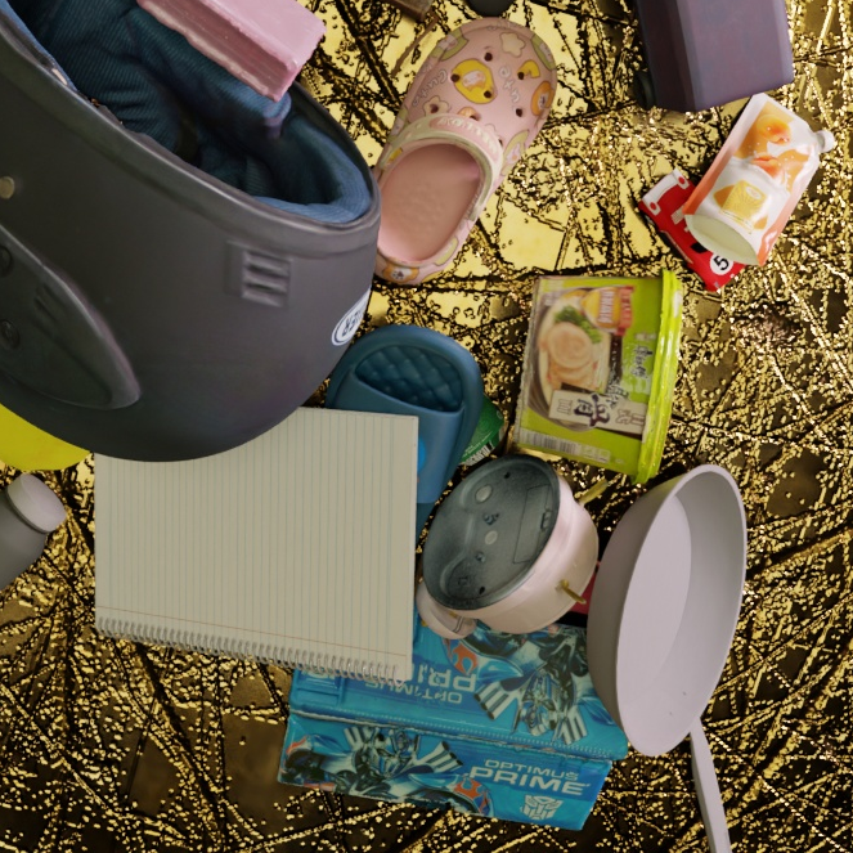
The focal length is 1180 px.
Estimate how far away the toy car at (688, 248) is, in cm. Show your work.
Edges: (657, 183), (732, 278)
True span across the line of sight ≈ 8.7 cm
Apparent span = sqrt((732 - 657)^2 + (278 - 183)^2) = 121 px
Distance from the camera = focal length * true span / apparent span = 1180 * 8.7 / 121 = 84.8 cm
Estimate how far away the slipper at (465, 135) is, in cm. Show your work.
Edges: (535, 33), (375, 273)
True span across the line of sight ≈ 19.5 cm
Apparent span = sqrt((535 - 375)^2 + (273 - 33)^2) = 288 px
Distance from the camera = focal length * true span / apparent span = 1180 * 19.5 / 288 = 79.9 cm
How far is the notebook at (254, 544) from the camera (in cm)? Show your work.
Edges: (95, 544), (415, 544)
True span across the line of sight ≈ 21.7 cm
Apparent span = 415 - 95 = 320 px
Distance from the camera = focal length * true span / apparent span = 1180 * 21.7 / 320 = 80.0 cm
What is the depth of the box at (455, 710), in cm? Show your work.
Edges: (289, 693), (627, 741)
True span across the line of sight ≈ 24.7 cm
Apparent span = sqrt((627 - 289)^2 + (741 - 693)^2) = 341 px
Distance from the camera = focal length * true span / apparent span = 1180 * 24.7 / 341 = 85.5 cm
